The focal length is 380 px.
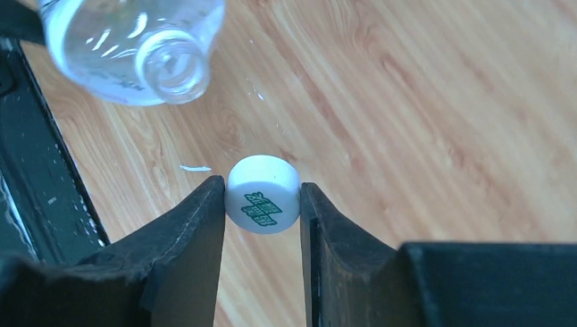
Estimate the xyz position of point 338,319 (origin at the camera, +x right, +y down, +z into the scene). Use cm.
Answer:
(0.8, 2.6, 6.5)

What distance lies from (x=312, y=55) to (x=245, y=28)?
8.6cm

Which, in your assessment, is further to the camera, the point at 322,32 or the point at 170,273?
the point at 322,32

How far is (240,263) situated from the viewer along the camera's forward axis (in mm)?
388

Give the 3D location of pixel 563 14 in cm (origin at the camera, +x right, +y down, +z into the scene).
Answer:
(33.3, -18.0, 46.0)

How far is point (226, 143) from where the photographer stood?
1.356 feet

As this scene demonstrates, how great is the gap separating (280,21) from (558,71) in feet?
1.075

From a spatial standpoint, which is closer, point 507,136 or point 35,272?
point 35,272

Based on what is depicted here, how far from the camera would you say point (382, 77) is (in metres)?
0.435

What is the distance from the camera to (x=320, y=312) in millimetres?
88

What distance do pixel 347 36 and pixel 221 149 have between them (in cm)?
19.8

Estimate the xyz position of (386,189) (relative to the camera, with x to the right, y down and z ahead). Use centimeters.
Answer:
(10.3, 2.7, 40.8)

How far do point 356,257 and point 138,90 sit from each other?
160 millimetres

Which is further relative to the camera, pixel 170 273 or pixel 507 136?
pixel 507 136

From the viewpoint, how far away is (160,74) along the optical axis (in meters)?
0.167

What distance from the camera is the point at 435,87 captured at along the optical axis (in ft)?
1.425

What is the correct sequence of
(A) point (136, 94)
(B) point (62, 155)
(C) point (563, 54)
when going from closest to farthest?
(A) point (136, 94)
(B) point (62, 155)
(C) point (563, 54)

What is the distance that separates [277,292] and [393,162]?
0.181 meters

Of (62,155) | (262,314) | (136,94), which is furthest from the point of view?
(62,155)

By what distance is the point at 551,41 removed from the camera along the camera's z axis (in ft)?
1.481

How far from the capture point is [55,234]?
1.271 ft

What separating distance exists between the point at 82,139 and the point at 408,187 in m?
0.355

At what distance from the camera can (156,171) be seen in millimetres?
405
